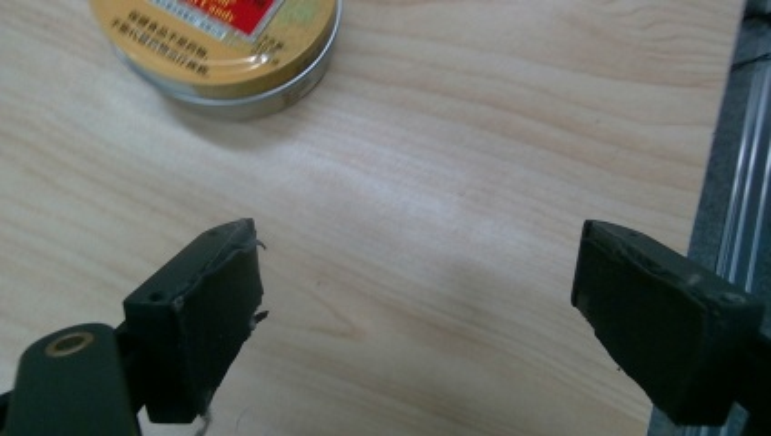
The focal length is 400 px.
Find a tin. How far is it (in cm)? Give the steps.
Position in the image: (224, 46)
Endpoints: (122, 59), (330, 59)
Span in the image = 330 - 122 = 208 px
Physical span ≈ 5.7 cm
Distance = focal length × physical span / span in the image = 400 × 5.7 / 208 = 11.0 cm
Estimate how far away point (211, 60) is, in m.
0.106
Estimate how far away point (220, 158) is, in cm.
12.7
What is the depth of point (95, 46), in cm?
12.9
